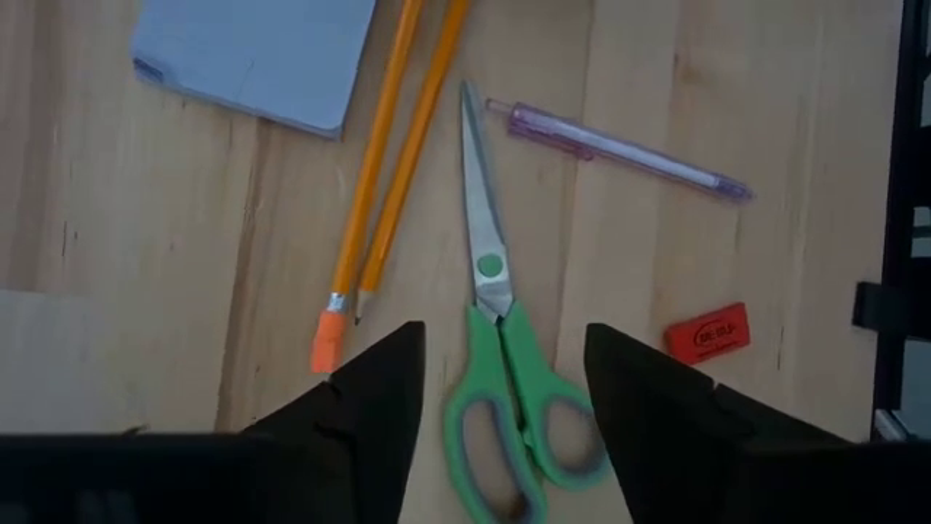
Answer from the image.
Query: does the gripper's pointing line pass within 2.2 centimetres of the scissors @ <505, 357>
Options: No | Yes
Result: No
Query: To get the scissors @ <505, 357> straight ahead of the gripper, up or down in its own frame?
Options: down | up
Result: down
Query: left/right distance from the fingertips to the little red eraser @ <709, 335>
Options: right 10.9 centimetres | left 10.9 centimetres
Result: right 10.9 centimetres
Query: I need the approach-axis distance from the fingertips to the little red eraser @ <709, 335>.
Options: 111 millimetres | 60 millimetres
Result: 111 millimetres
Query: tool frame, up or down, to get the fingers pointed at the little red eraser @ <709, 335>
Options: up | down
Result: down
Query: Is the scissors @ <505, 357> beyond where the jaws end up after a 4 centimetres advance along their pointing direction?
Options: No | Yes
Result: Yes
